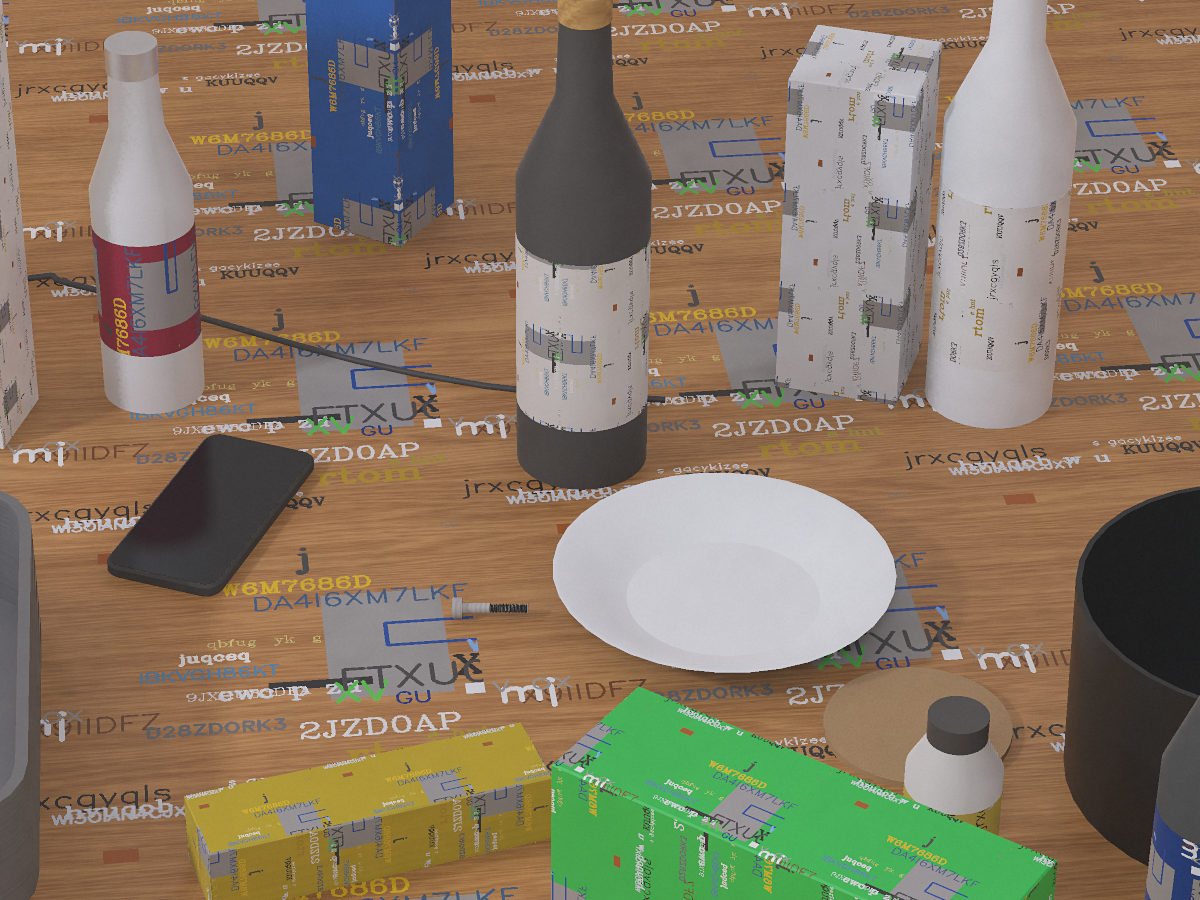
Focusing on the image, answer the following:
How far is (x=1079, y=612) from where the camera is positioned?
1796mm

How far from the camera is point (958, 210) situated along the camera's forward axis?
2068 mm

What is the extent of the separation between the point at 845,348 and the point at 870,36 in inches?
7.32

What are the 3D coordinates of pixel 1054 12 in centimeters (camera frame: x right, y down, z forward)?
(32.7, -31.5, 259.0)

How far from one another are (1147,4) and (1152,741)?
0.968 metres

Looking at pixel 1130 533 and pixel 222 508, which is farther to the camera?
pixel 222 508

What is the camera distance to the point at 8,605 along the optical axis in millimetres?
1973

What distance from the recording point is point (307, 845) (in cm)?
176.2

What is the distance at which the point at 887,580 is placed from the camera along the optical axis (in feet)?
6.453

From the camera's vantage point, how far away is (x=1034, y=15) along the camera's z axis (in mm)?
2011

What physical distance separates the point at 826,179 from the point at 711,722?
2.347 ft

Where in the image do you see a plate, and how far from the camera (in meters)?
[724,572], 2.004 meters

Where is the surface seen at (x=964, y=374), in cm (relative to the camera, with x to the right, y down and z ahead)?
(21.5, -4.4, 212.0)

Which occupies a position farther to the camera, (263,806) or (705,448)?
(705,448)

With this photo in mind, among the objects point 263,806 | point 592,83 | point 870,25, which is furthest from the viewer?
point 870,25

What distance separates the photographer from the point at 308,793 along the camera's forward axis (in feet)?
5.846

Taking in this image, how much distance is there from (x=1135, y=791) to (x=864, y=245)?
44.1 cm

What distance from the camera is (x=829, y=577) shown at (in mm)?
1995

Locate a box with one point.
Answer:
(369,816)
